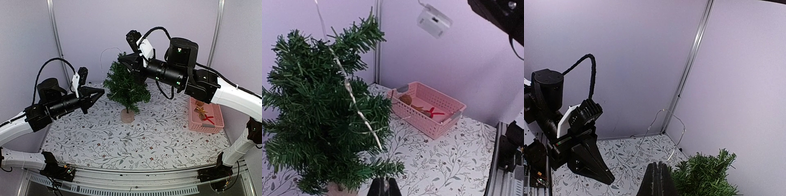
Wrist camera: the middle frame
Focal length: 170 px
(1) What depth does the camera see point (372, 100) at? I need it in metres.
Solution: Roughly 0.236 metres.
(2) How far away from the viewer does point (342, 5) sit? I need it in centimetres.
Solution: Roughly 65.5 centimetres.
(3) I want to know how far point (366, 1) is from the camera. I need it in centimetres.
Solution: Roughly 75.9 centimetres.
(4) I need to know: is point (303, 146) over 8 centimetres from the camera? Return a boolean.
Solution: True
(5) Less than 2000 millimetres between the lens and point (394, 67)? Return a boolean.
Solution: True
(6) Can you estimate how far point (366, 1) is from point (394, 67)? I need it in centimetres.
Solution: Roughly 39.3 centimetres.
